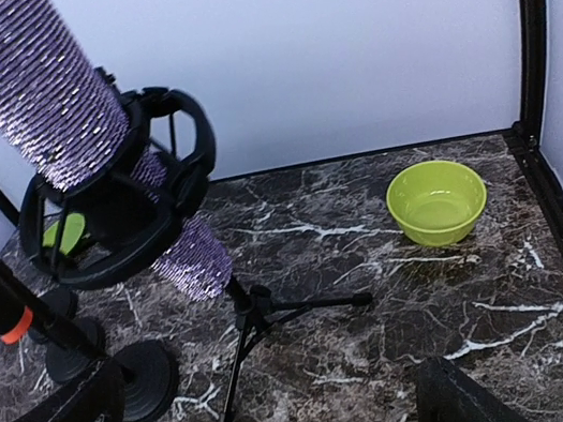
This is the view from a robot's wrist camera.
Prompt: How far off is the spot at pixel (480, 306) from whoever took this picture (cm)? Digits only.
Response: 32.3

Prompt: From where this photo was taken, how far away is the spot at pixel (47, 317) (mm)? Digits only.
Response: 276

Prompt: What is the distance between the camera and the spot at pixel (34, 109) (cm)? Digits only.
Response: 9.1

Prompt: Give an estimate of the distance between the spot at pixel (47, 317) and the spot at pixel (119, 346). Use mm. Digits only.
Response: 175

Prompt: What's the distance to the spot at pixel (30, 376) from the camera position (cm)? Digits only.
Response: 42.9

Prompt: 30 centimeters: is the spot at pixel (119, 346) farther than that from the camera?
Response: yes

